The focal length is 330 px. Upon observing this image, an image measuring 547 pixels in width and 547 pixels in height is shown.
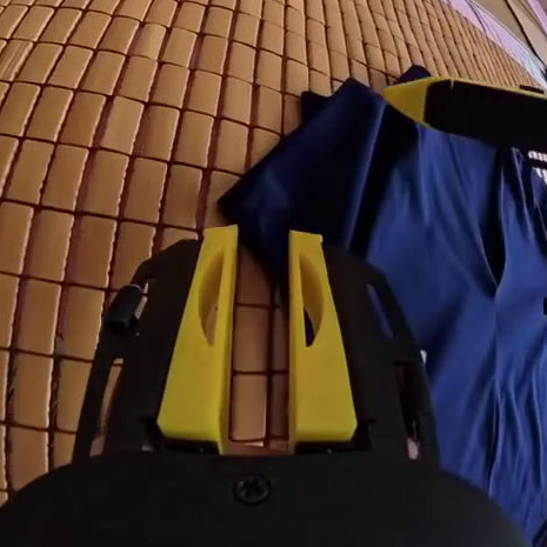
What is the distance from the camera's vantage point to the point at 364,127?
234 millimetres

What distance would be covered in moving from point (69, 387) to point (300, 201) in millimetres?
183

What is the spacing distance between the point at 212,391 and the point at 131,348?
0.93 inches

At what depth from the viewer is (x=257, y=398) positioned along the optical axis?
0.652 ft

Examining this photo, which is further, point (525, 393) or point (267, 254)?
point (525, 393)

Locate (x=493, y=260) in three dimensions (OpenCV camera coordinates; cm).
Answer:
(23.7, -0.7, 31.3)

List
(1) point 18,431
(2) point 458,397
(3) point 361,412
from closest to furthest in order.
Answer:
1. (3) point 361,412
2. (1) point 18,431
3. (2) point 458,397

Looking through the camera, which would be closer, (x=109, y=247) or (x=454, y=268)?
(x=109, y=247)

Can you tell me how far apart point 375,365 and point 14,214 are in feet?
0.658

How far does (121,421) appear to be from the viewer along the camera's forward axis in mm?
63

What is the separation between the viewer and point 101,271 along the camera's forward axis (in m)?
0.176

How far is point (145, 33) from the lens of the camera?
0.666ft

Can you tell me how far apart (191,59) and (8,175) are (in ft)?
0.517

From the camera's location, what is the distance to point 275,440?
198mm

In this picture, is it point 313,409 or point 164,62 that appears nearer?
point 313,409

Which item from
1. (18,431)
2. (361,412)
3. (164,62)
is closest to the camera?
(361,412)

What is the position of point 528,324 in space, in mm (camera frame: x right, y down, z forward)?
(309, 71, 335)

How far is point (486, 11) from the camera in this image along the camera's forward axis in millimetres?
545

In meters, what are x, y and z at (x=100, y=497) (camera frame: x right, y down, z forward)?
(-0.029, 0.040, 0.046)

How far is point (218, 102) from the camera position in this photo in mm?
217

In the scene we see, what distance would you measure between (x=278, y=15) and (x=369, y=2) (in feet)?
0.620

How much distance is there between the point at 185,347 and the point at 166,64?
22.3 cm

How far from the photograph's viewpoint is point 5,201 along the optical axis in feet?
0.509
